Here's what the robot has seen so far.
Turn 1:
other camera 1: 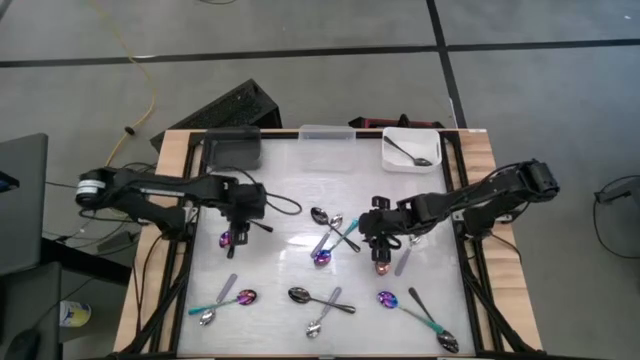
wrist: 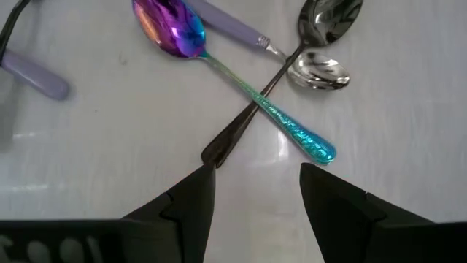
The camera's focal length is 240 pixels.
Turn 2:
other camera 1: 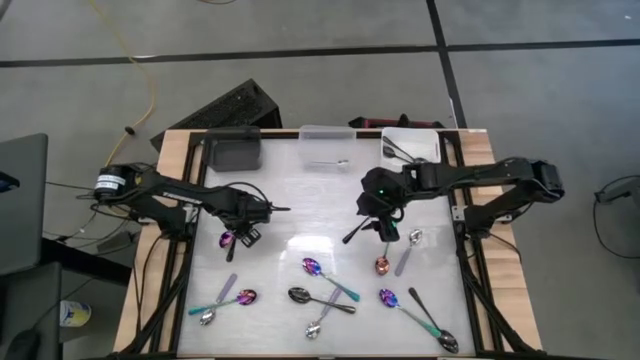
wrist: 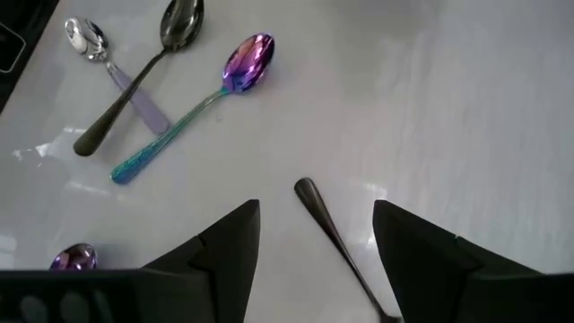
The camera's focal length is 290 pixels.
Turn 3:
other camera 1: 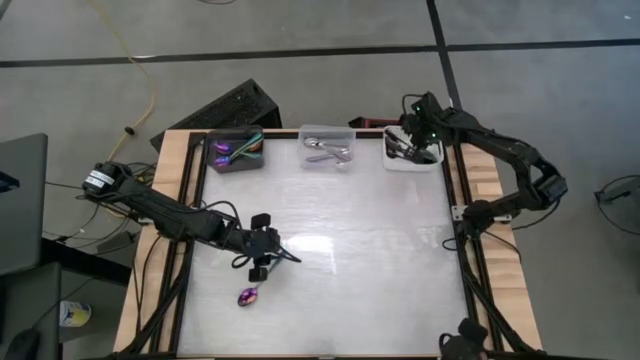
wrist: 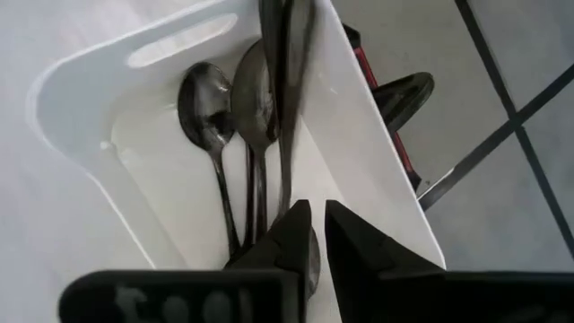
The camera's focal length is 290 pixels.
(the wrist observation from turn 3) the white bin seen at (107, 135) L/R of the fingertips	left
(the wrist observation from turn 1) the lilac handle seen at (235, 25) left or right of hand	left
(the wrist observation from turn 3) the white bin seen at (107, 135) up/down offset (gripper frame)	up 9 mm
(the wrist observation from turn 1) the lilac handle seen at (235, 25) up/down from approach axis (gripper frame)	up 71 mm
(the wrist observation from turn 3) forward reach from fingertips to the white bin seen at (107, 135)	78 mm
